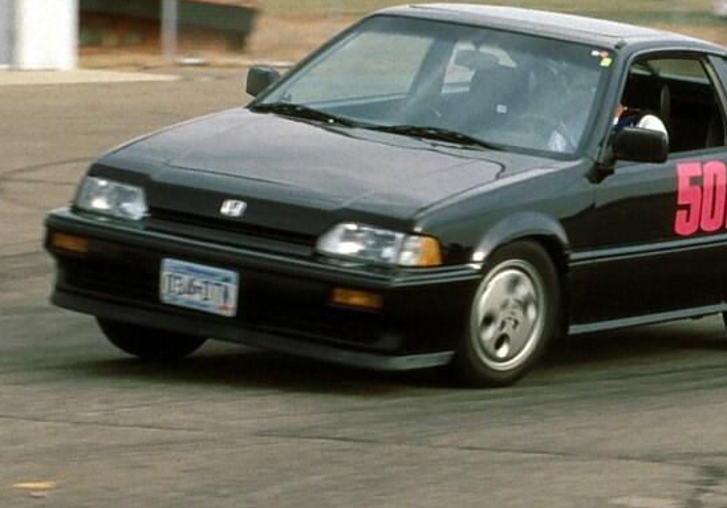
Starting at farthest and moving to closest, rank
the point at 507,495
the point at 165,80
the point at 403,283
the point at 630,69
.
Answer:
the point at 165,80 > the point at 630,69 > the point at 403,283 > the point at 507,495

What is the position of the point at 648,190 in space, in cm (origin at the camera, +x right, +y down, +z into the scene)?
(118, -26, 932)

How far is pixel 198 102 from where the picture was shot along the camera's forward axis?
849 inches

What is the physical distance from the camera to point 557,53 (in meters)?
9.50

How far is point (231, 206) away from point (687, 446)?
6.29 feet

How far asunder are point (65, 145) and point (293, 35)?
13.1m

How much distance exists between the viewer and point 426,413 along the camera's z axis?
8172 millimetres

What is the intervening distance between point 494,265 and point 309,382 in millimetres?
874

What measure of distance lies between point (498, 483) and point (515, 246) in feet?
6.00

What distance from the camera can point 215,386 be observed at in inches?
340

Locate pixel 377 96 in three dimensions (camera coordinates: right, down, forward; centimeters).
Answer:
(6, -66, 953)

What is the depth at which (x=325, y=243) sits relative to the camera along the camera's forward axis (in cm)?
822

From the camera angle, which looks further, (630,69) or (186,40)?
(186,40)

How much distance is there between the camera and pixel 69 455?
714 cm

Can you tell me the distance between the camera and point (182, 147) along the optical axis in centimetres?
888

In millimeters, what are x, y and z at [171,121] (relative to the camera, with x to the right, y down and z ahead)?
(-1675, -1160, 19843)

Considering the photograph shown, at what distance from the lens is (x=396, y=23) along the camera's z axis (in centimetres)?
995

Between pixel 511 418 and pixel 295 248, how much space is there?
1.00 meters

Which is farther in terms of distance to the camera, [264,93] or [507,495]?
[264,93]

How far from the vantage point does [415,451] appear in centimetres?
741

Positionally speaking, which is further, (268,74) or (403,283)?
(268,74)

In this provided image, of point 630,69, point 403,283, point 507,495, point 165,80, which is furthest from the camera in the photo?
point 165,80

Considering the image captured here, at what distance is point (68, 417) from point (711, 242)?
125 inches
